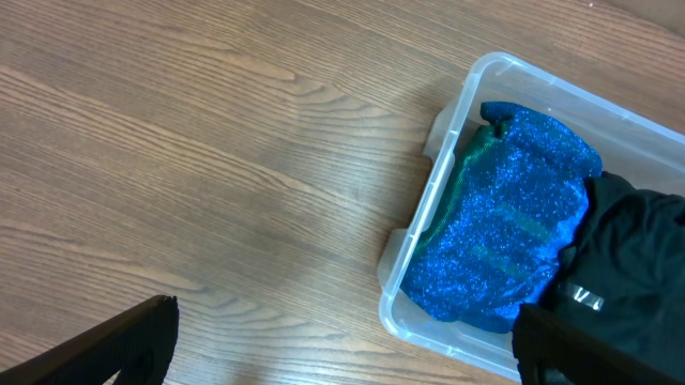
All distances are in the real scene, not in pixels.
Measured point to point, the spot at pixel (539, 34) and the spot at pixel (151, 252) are 57.6 centimetres apart.
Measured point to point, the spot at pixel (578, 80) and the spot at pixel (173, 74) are 52.9 centimetres apart.
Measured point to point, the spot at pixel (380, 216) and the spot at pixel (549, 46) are 32.6 centimetres apart.
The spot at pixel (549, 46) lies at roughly 46.5 centimetres from the camera.
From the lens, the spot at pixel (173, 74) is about 42.1 centimetres away.
